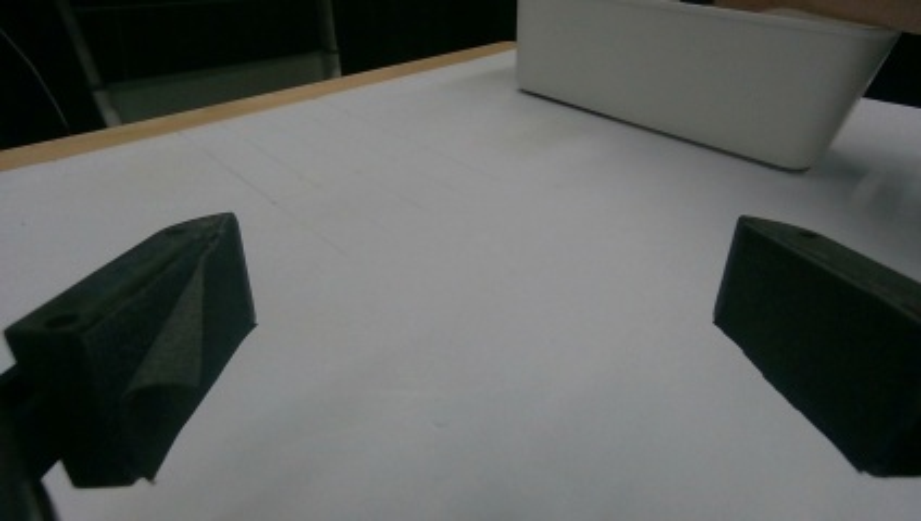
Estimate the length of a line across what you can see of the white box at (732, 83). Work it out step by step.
Physical size ~ 25.4 cm
Endpoints: (519, 53), (854, 100)
Size in pixels = sqrt((854 - 519)**2 + (100 - 53)**2) = 338 px
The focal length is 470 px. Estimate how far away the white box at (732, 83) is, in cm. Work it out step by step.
Depth = focal length * physical size / size in pixels = 470 * 25.4 / 338 = 35.3 cm
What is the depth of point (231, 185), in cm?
29.8
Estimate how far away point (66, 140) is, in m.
0.378
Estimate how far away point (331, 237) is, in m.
0.256
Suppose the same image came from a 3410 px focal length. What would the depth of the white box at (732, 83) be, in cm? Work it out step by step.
Depth = focal length * physical size / size in pixels = 3410 * 25.4 / 338 = 256.3 cm
